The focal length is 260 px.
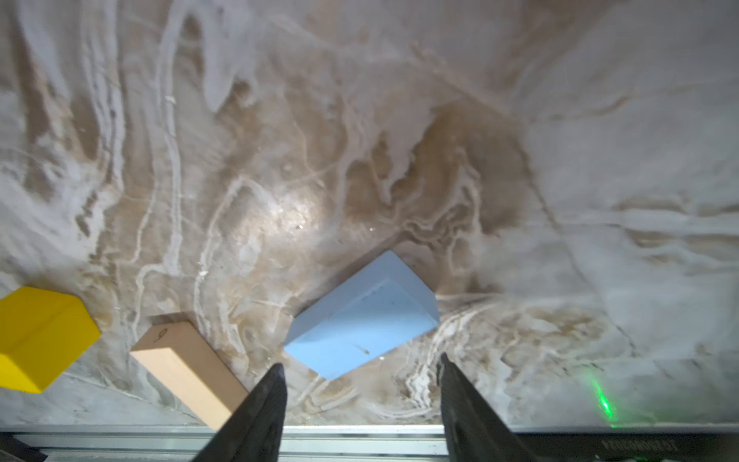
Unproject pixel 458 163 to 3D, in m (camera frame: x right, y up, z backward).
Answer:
(0.029, 0.018, -0.078)

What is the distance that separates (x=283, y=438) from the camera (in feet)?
0.630

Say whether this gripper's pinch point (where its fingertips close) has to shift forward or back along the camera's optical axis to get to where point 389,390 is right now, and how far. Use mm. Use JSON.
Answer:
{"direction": "forward", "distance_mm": 49}

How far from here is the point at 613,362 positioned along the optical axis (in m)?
0.116

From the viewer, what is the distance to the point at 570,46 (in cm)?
6.2

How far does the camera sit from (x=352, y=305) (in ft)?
0.300

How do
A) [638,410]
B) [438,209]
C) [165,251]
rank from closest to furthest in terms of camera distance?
[438,209] → [165,251] → [638,410]

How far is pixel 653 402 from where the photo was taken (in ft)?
0.420

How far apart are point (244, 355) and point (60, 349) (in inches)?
3.25

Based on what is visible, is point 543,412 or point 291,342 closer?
point 291,342

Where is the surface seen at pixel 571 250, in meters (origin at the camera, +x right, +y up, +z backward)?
(0.072, -0.007, -0.090)

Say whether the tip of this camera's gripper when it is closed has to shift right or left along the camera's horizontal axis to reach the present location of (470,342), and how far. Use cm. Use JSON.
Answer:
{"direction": "right", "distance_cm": 4.8}

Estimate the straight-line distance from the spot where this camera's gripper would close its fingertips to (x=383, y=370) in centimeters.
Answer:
4.5

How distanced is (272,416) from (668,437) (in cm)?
20.9

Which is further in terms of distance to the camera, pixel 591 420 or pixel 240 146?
pixel 591 420

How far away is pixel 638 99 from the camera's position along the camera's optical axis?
6.6 cm

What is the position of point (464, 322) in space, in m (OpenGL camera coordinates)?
(0.044, -0.037, -0.112)

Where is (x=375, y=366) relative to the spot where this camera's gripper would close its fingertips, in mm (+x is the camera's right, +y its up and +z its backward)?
(5, -16, -39)

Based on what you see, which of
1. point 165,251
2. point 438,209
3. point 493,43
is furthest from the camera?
point 165,251

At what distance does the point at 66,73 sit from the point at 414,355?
158 millimetres

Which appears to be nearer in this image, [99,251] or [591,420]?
[99,251]

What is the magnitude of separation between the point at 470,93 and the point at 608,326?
0.350ft

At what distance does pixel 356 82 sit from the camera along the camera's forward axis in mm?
70

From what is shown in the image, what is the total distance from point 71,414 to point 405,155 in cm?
31.9

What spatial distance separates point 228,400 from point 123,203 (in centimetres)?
11.0

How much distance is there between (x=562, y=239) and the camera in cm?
8.8

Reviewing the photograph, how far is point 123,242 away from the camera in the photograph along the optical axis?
0.107 metres
